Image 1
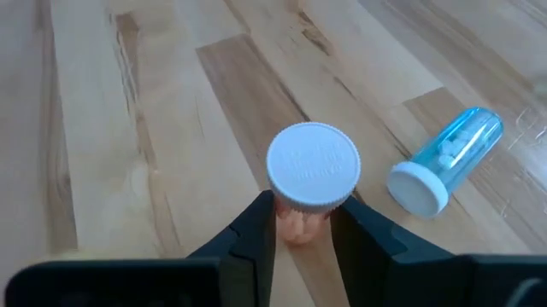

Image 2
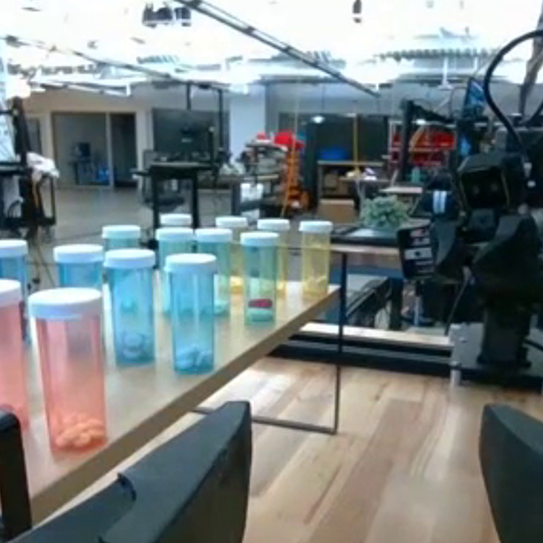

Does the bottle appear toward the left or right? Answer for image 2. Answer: Left.
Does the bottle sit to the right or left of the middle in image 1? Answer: Right.
